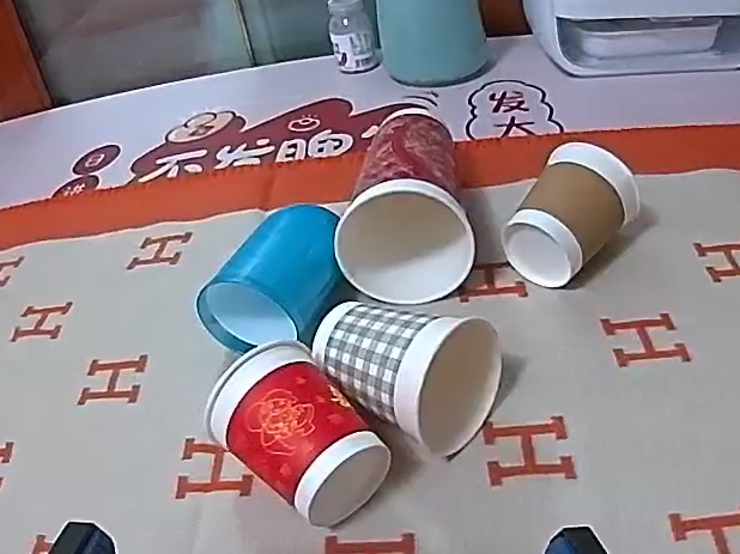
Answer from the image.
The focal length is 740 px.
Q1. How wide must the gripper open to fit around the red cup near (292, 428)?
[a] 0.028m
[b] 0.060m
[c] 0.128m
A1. [b] 0.060m

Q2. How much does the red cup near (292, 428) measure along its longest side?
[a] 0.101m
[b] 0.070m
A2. [a] 0.101m

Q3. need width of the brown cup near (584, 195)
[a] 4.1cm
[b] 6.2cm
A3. [b] 6.2cm

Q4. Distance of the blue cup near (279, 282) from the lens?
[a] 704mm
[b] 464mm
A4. [b] 464mm

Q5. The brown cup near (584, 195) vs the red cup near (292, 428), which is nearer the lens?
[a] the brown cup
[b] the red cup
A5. [b] the red cup

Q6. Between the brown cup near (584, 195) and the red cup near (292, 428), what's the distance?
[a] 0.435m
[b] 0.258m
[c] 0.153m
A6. [b] 0.258m

